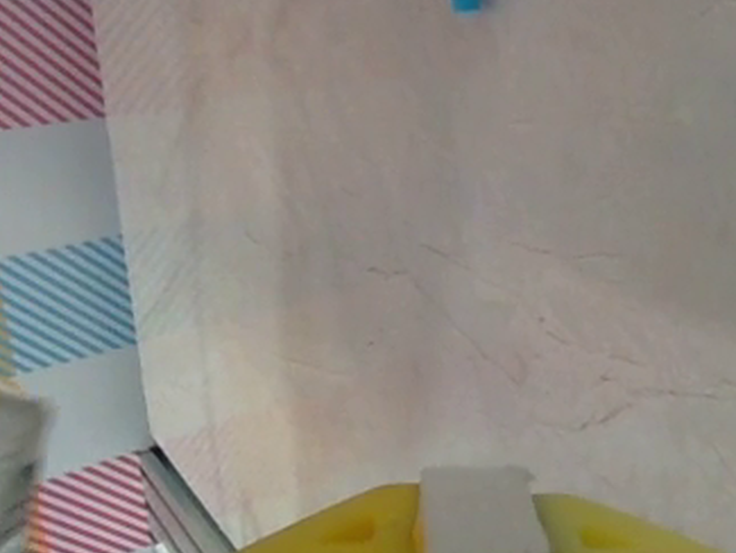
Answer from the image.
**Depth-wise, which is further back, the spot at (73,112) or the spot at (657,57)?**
the spot at (73,112)

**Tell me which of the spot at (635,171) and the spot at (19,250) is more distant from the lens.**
the spot at (19,250)

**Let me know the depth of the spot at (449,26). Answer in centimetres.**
24.6 centimeters

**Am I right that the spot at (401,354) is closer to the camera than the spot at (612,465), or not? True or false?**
false

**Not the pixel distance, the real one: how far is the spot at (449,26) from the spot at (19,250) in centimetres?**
46.9 centimeters

